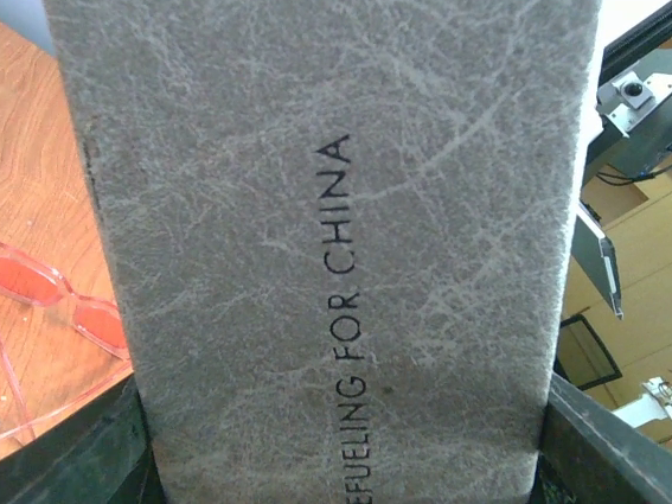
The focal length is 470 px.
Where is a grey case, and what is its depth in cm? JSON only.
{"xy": [328, 125], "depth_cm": 5.9}
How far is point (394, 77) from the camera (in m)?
0.057
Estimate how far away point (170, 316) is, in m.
0.070
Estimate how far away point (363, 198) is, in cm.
6.3
